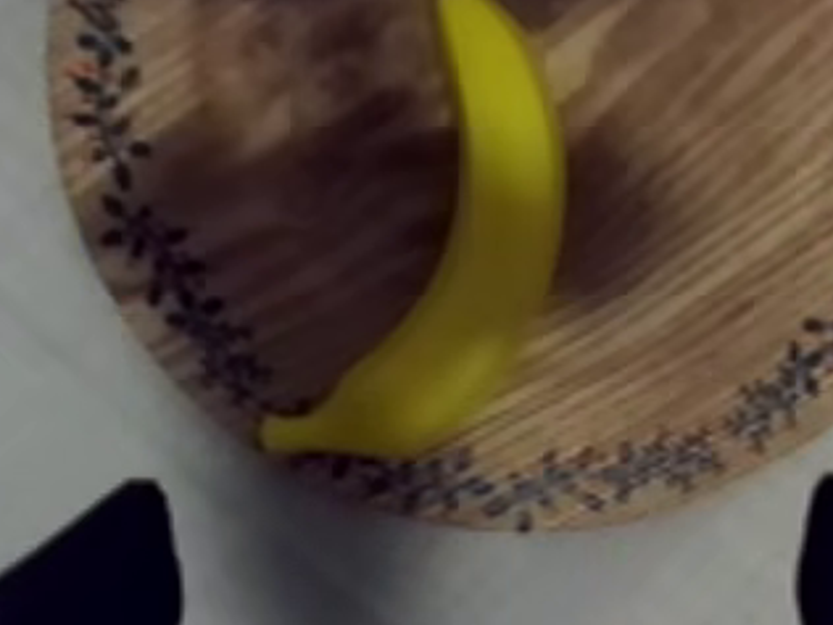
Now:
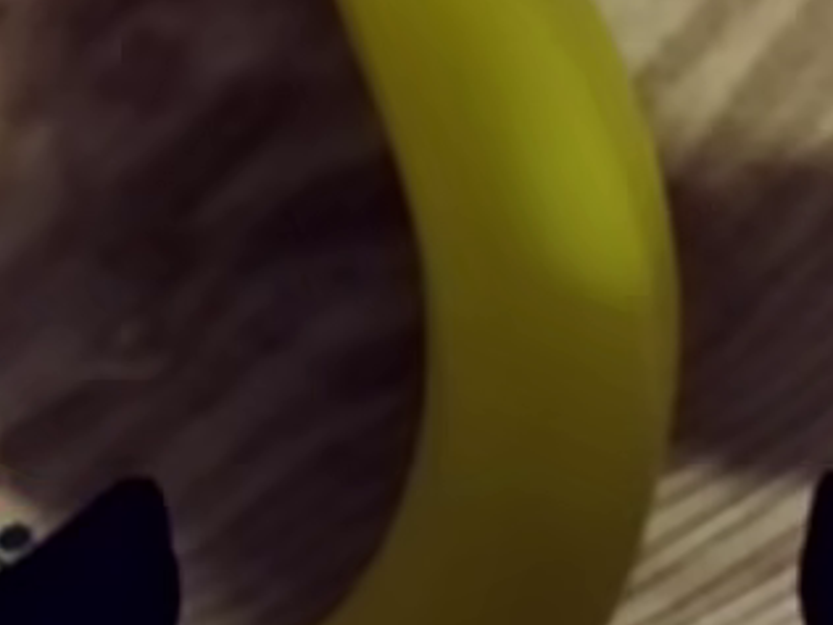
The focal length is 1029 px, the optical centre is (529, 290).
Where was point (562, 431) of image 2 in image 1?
[513, 219]
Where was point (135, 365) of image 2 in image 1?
[306, 218]
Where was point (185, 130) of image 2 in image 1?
[356, 107]
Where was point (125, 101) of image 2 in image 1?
[330, 90]
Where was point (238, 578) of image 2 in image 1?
[331, 345]
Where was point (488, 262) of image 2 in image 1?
[490, 146]
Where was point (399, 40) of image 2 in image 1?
[466, 61]
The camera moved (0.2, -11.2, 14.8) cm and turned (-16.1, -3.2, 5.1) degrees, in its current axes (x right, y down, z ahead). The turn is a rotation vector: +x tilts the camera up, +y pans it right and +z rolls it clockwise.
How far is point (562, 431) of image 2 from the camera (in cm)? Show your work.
Same point in image 1: (513, 219)
Lens distortion: small
With the camera's turn undone = (513, 219) rotated by (16.1, 3.2, -5.1) degrees = (551, -86)
Disparity in y = -86 - 431 = -517 px
Pixels from centre = -86 - 290 = -376 px
Depth = (focal length * move down - pixels from centre * move ahead) / disparity = (1029 * (-11.2) - (-376) * 14.8) / (-517) = (-11524.8 - (-5564.8)) / (-517) = -5960 / (-517) = 11.5 cm
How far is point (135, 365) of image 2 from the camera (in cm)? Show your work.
Same point in image 1: (306, 218)
Lens distortion: too large to triangulate
Depth ~ 14.4 cm
